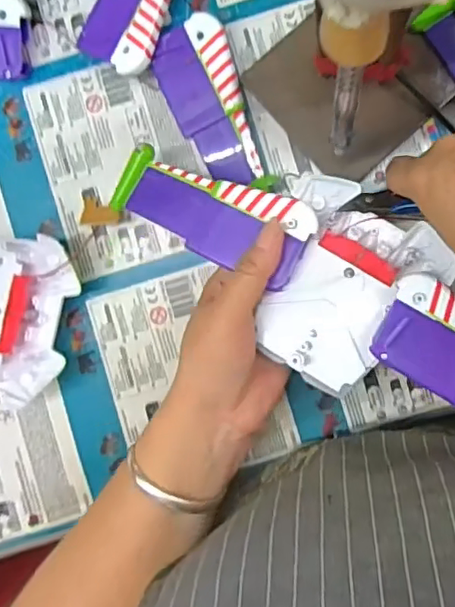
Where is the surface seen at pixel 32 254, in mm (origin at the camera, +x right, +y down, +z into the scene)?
(-121, -35, 396)

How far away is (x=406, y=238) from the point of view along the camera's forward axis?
0.328 meters

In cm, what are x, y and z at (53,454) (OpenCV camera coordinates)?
(-10.9, 9.4, 42.4)

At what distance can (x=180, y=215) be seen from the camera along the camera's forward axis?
0.344 m

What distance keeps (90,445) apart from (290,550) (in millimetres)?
191

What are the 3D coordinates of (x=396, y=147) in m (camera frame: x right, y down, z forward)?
(0.109, -0.101, 0.349)

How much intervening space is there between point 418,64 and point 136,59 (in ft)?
0.582

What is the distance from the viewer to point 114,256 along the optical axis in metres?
0.400

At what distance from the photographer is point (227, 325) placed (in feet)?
1.042

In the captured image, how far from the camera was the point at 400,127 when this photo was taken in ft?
1.121

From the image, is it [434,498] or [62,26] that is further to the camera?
[62,26]

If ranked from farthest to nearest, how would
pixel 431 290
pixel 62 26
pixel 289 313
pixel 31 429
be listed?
1. pixel 31 429
2. pixel 62 26
3. pixel 289 313
4. pixel 431 290

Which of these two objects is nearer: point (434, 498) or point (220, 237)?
point (434, 498)

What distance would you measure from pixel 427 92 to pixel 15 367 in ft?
1.017

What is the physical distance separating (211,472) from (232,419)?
0.034 meters

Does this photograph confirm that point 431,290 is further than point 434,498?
Yes

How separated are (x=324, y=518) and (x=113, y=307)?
0.200 meters

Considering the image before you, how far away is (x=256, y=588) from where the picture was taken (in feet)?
0.849

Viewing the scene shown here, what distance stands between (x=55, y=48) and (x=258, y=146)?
0.496 ft

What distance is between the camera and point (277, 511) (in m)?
0.289

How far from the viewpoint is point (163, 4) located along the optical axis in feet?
1.145

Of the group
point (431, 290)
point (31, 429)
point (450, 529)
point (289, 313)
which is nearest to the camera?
point (450, 529)

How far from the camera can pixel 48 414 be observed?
42.1 cm
